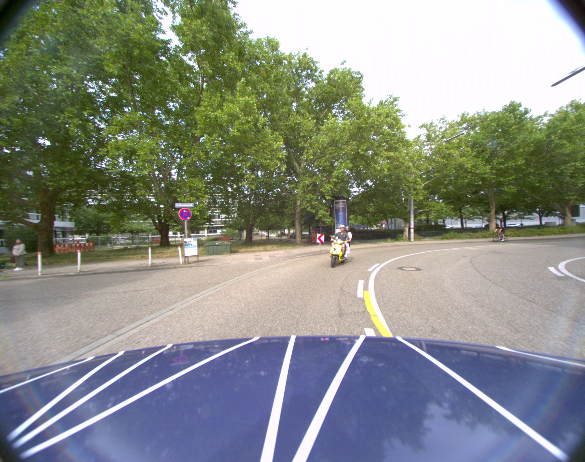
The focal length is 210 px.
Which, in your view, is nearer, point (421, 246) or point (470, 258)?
point (470, 258)

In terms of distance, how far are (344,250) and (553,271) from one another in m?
7.02

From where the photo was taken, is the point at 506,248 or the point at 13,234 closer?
the point at 506,248

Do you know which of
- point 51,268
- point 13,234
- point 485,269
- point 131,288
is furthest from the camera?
point 13,234

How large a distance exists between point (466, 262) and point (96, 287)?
47.0 ft

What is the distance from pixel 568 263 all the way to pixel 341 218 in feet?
39.2

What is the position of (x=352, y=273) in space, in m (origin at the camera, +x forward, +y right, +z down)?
(7.57, 2.18, 1.49)

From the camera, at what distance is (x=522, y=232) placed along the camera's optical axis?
24.5 meters

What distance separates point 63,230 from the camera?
112 ft

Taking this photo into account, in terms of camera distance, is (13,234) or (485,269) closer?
(485,269)

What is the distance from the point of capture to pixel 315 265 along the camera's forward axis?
371 inches

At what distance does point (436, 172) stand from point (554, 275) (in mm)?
20754

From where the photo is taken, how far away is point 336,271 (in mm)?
7987

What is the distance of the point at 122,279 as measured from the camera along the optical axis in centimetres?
799

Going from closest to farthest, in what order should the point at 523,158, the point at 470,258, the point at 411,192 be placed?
1. the point at 470,258
2. the point at 411,192
3. the point at 523,158

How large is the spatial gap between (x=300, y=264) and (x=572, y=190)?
129ft

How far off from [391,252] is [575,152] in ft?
66.0

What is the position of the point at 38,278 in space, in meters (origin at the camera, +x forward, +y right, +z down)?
(8.52, -10.59, 1.86)

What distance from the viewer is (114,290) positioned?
6.37 m

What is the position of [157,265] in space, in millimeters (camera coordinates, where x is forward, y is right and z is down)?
(10639, -7044, 1684)

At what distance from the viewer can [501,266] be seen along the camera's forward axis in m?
8.06

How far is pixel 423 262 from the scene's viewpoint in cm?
958

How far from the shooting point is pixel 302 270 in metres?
8.44
